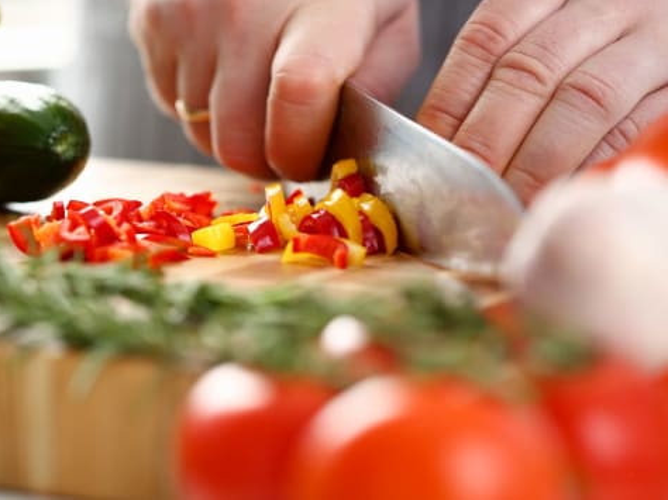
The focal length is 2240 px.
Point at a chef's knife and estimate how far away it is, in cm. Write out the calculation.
Location: (427, 185)
Opposite edges: (338, 104), (502, 254)
Size in pixels = √((502 − 338)² + (254 − 104)²) = 222 px
Physical size ≈ 7.3 cm
Depth = focal length × physical size / size in pixels = 2240 × 7.3 / 222 = 73.7 cm
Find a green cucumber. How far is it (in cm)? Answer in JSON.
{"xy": [14, 140], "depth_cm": 86.2}
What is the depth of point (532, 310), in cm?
55.2
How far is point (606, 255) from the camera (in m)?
0.54
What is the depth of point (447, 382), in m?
0.51
